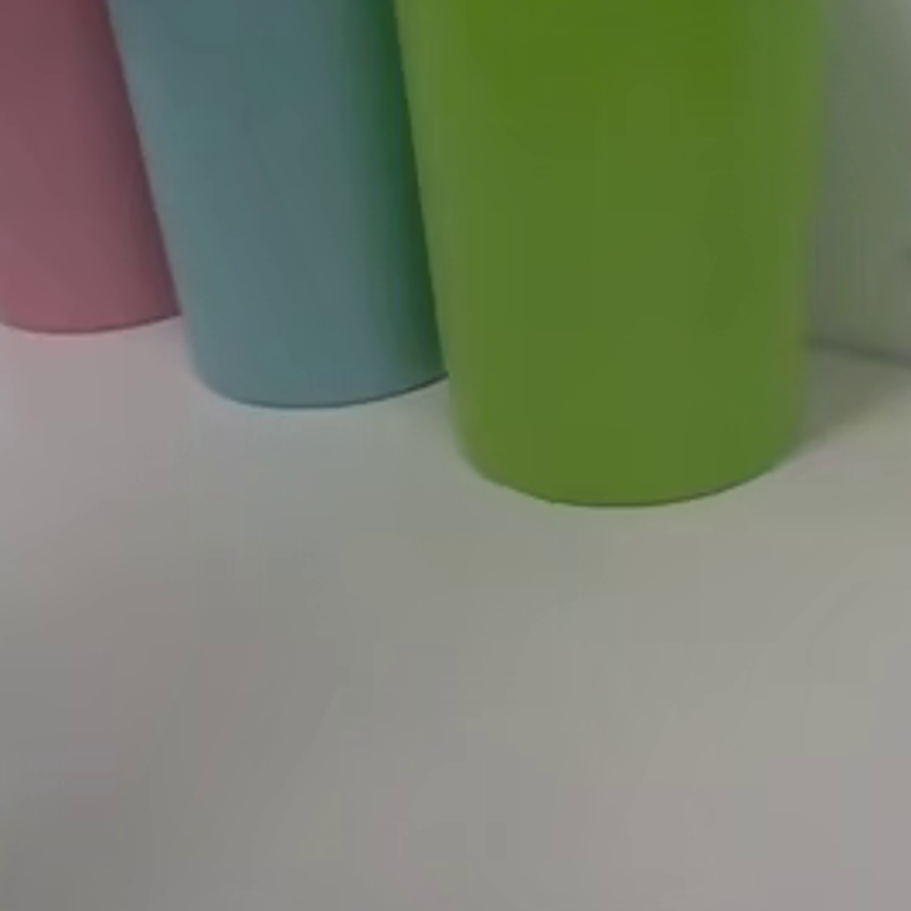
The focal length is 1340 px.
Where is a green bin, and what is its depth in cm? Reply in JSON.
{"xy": [613, 110], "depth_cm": 43.9}
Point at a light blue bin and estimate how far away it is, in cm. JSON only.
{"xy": [256, 35], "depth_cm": 52.3}
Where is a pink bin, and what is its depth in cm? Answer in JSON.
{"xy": [1, 5], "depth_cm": 61.8}
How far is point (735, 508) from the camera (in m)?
0.508
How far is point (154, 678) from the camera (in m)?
0.447
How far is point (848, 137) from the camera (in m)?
0.564
